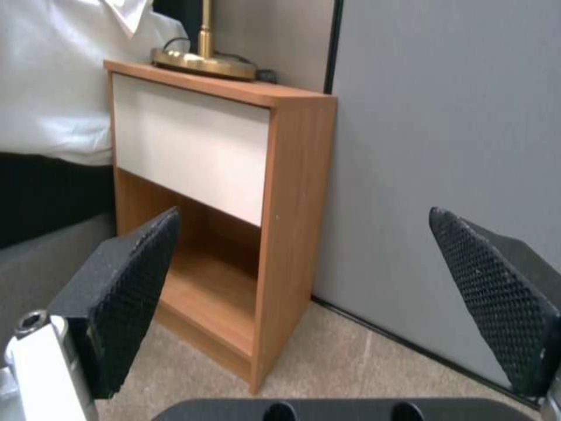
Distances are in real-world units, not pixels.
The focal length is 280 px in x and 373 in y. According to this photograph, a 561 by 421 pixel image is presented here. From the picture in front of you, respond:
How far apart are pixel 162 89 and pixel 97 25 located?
0.133 m

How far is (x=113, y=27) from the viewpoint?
0.463m

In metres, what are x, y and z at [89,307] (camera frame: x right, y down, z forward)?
(-0.047, 0.018, 0.069)

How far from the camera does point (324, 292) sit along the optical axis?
26.67 inches

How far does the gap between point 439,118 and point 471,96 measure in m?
0.053

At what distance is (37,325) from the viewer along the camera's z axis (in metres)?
0.066

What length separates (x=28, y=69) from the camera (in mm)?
383

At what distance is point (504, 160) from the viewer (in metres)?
0.467

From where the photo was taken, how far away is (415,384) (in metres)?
0.555

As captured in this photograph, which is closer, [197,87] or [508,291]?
[508,291]

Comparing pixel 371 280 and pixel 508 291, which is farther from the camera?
pixel 371 280

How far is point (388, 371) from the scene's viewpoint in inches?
22.36

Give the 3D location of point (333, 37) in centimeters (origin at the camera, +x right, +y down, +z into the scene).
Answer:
(10.2, -25.2, 55.2)

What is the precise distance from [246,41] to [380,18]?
0.286m

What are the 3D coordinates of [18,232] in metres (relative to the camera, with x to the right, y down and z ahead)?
(-0.399, 0.027, 0.427)

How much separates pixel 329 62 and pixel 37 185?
0.525m

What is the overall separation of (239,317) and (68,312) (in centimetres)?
48.9

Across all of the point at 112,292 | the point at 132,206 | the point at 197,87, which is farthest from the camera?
the point at 132,206

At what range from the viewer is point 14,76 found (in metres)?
0.372

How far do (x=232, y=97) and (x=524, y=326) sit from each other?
0.351 m

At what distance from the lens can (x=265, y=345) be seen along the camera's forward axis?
1.589 feet

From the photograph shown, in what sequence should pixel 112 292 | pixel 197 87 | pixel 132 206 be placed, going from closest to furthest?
pixel 112 292 < pixel 197 87 < pixel 132 206

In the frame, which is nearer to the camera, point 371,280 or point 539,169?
point 539,169
